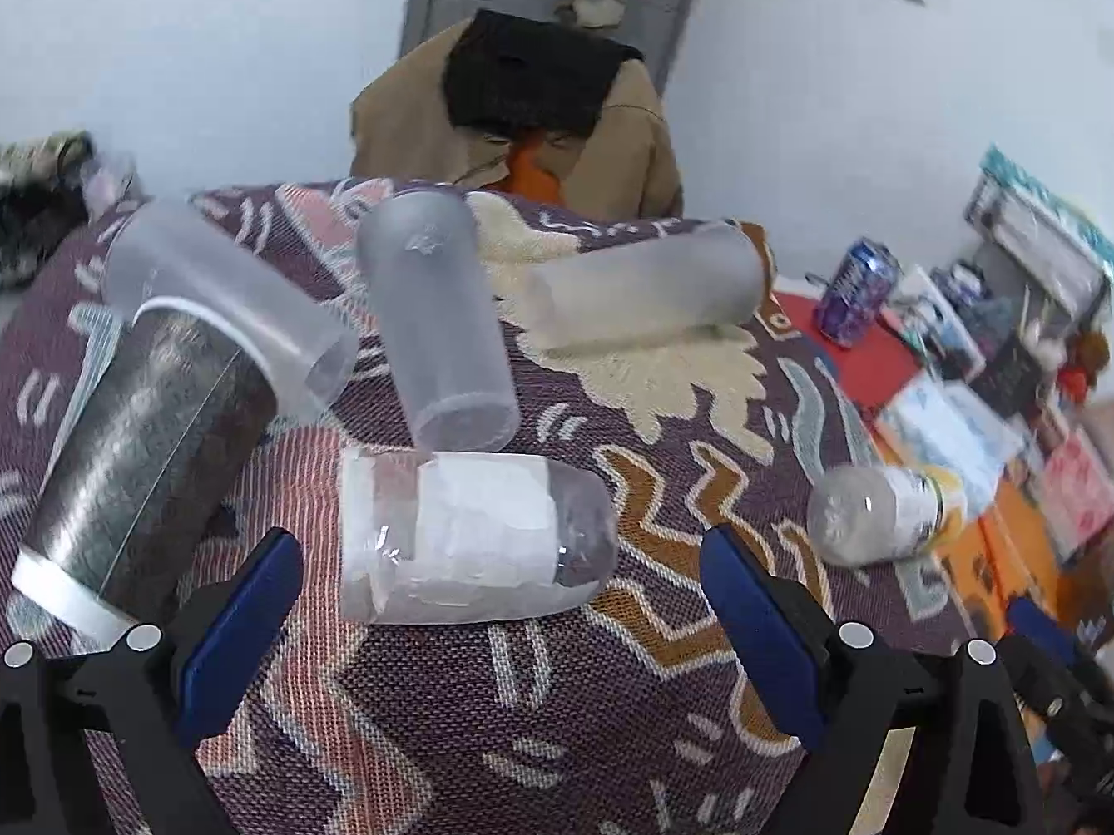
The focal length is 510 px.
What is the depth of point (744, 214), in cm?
123.5
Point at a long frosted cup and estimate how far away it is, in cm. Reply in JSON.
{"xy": [649, 289], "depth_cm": 34.7}
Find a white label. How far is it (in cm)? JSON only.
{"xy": [474, 538], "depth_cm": 16.9}
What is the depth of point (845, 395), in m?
0.38
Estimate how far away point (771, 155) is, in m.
1.10
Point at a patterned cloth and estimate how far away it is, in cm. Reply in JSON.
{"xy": [466, 755], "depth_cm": 16.4}
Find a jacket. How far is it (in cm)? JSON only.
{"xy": [413, 120], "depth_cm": 81.8}
